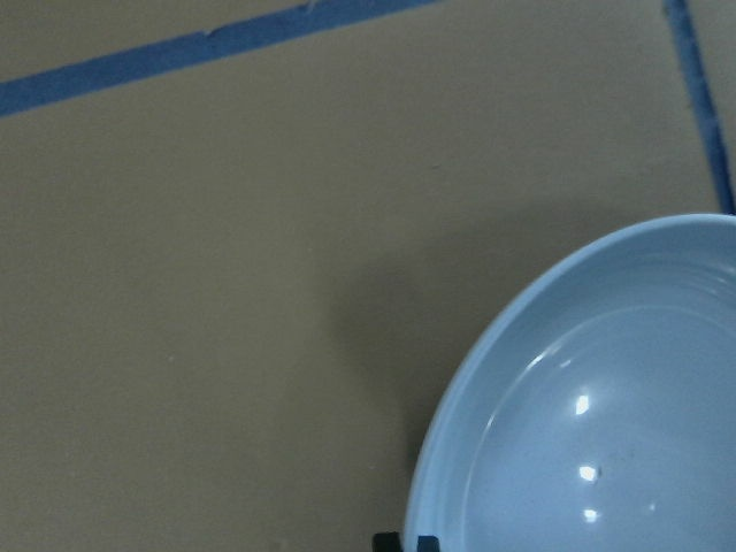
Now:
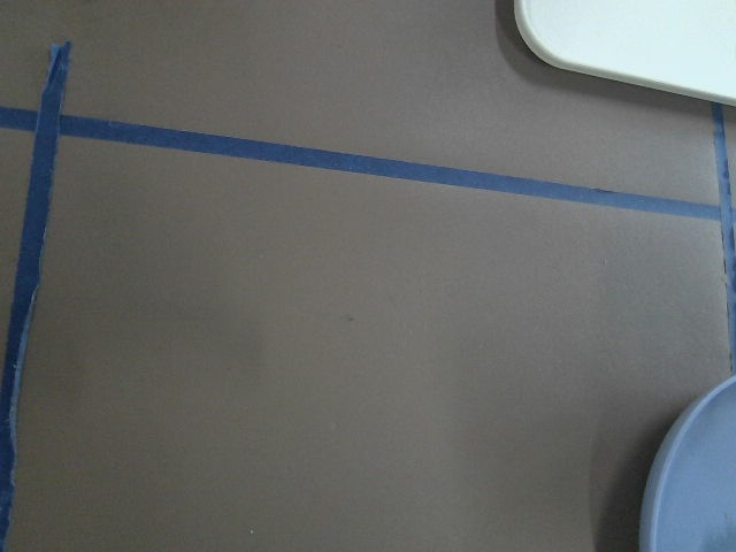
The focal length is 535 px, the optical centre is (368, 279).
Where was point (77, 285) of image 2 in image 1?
out of view
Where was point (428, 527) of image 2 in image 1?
out of view
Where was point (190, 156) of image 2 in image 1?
out of view
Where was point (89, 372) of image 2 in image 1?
out of view
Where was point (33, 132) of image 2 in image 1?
out of view
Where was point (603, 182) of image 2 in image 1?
out of view
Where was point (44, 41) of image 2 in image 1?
out of view
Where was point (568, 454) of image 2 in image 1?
out of view
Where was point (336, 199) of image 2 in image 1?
out of view
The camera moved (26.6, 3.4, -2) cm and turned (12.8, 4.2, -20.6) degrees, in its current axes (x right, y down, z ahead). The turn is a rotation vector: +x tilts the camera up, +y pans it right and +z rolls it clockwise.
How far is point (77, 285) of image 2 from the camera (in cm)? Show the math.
Same point in image 1: out of view, so can't triangulate
Estimated depth ~ 23.8 cm
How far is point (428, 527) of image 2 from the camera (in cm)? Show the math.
Same point in image 1: out of view, so can't triangulate
Estimated depth ~ 26.8 cm
